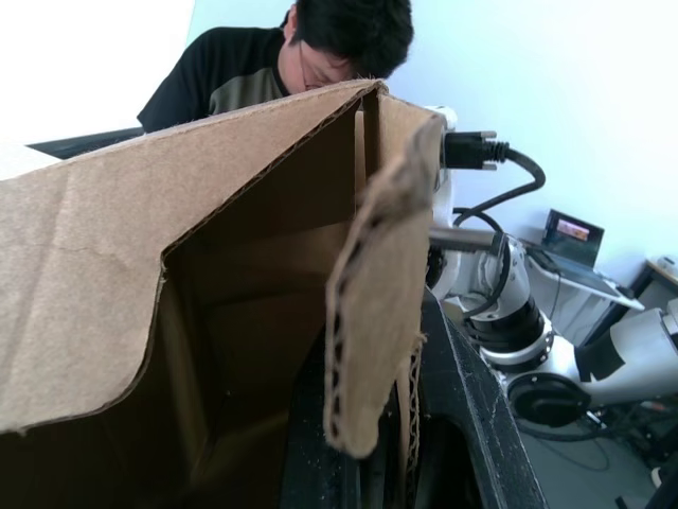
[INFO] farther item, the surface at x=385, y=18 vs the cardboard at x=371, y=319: the surface at x=385, y=18
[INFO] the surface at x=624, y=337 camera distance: 338 mm
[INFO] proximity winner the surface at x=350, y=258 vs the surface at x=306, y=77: the surface at x=350, y=258
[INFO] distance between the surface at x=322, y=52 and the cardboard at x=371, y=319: 819 mm
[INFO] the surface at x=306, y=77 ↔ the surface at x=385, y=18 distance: 193 mm
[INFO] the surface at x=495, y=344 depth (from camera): 368 mm
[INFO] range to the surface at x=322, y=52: 784 mm
